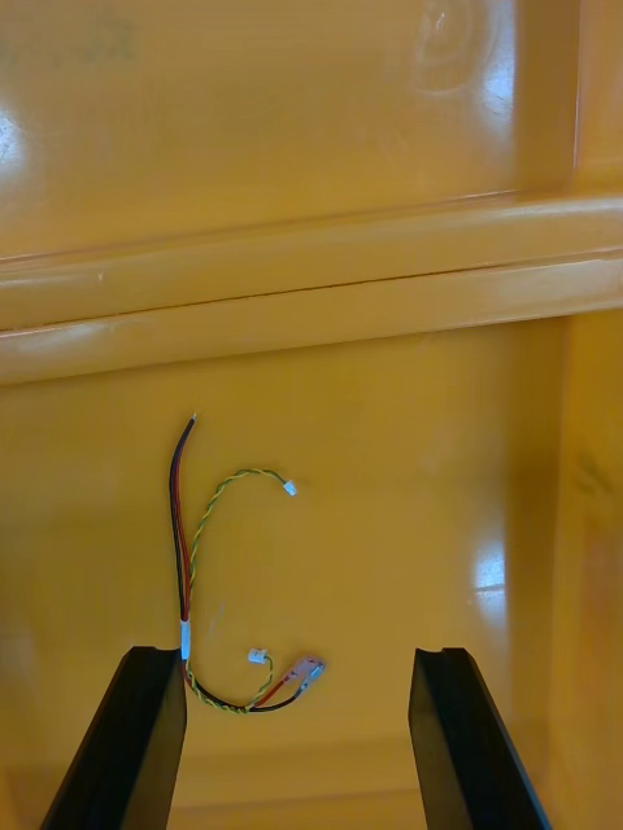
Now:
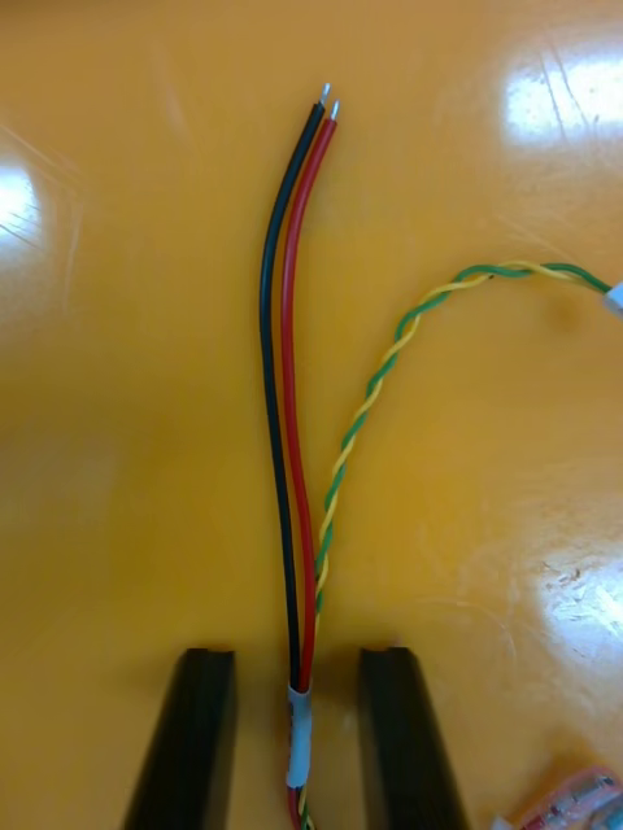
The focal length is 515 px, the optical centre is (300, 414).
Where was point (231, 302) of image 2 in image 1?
[155, 478]
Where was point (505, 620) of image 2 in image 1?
[267, 595]
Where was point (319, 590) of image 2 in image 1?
[192, 581]
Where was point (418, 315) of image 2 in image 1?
[223, 485]
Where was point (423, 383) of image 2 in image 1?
[227, 507]
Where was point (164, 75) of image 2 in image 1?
[130, 406]
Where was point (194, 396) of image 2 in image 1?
[142, 508]
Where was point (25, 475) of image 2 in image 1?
[77, 533]
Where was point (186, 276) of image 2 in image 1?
[138, 469]
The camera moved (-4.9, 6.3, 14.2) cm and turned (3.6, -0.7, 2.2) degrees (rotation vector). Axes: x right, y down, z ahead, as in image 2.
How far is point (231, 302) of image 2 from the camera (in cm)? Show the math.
Match in image 1: (155, 478)
Lens distortion: small
With the camera's turn undone = (155, 478) rotated by (-3.6, 0.7, -2.2) degrees = (164, 516)
Shift in y = 516 - 302 = 214 px
Pixels from centre = 516 - 414 = 102 px
Depth = (focal length * move down - pixels from centre * move ahead) / shift = (515 * 6.3 - 102 * 14.2) / 214 = (3244.5 - 1448.4) / 214 = 1796.1 / 214 = 8.4 cm
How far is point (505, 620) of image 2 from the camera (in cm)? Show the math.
Match in image 1: (267, 595)
Lens distortion: small
With the camera's turn undone = (267, 595) rotated by (-3.6, 0.7, -2.2) degrees = (280, 633)
Shift in x = 280 - 505 = -225 px
Pixels from centre = 280 - 300 = -20 px
Depth = (focal length * move right - pixels from centre * move ahead) / shift = (515 * (-4.9) - (-20) * 14.2) / (-225) = (-2523.5 - (-284)) / (-225) = -2239.5 / (-225) = 10.0 cm
